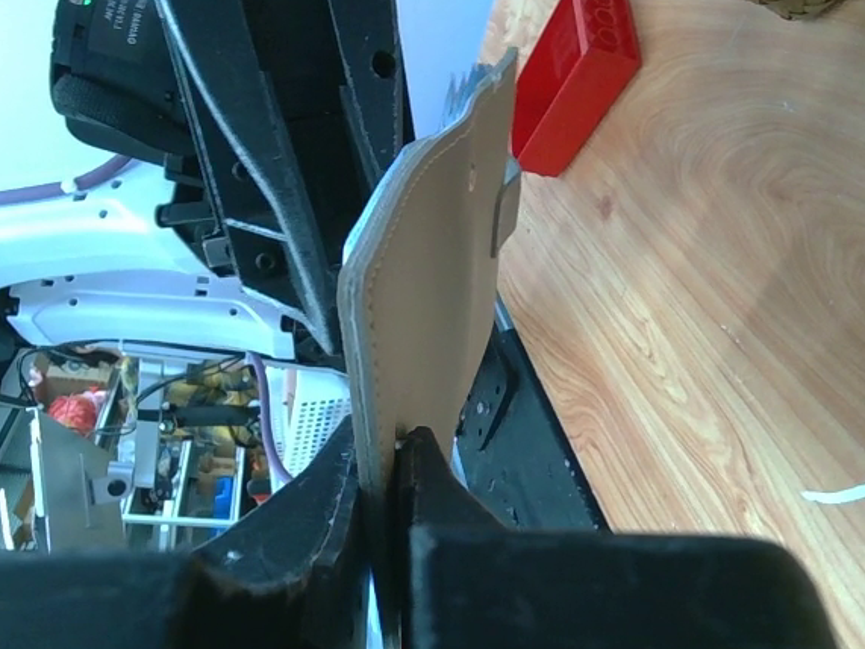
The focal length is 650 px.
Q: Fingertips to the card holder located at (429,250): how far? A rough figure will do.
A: 4 cm
